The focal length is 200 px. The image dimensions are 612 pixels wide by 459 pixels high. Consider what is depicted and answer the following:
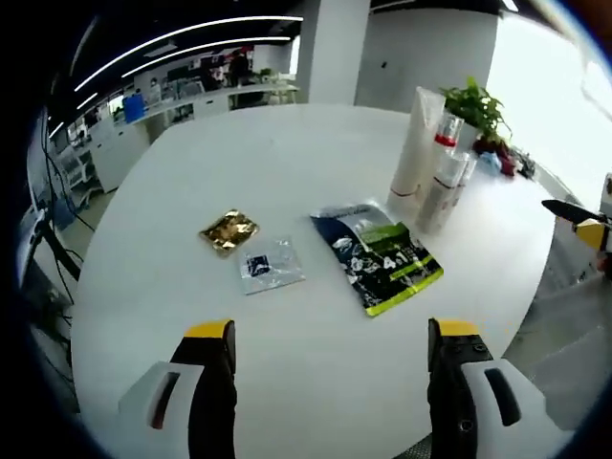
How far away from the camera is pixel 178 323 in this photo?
14.4cm

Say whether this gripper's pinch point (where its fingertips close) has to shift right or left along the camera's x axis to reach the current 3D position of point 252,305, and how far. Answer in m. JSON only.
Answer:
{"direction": "left", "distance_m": 0.066}

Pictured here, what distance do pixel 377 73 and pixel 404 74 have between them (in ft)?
1.69

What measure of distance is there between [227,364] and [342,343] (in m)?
0.11

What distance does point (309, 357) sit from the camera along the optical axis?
14.7cm

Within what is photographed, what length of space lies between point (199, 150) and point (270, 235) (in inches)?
15.10

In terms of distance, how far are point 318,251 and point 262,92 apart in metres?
3.30

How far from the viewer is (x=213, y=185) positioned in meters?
0.30

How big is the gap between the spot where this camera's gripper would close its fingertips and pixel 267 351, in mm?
70

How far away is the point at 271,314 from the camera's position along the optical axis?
0.558ft

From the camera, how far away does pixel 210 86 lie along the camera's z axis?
7.273ft

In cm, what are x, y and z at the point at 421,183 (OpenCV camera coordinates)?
(13.8, -7.6, 26.4)

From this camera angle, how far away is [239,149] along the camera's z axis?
41.4cm

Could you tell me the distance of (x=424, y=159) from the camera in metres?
0.23

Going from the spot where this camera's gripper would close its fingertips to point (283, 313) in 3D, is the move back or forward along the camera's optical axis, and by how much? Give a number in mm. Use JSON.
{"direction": "forward", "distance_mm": 48}

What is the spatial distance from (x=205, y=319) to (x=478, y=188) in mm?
633

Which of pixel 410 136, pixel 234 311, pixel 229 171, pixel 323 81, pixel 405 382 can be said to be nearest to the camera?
pixel 405 382

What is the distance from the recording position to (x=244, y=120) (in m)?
0.63

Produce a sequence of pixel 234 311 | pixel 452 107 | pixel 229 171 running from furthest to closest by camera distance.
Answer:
pixel 452 107 → pixel 229 171 → pixel 234 311

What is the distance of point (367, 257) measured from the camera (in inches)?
8.74

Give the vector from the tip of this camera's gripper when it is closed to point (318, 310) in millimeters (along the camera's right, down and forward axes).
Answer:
(-4, 19, 54)

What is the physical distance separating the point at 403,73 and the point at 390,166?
9.096 feet

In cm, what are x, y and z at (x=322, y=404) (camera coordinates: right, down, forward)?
(-0.3, 13.3, 11.7)

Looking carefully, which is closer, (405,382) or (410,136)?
(405,382)

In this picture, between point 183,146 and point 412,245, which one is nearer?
point 412,245

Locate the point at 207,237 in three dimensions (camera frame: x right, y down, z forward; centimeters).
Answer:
(-14.9, 0.3, 22.3)

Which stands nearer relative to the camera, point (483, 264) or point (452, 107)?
point (483, 264)
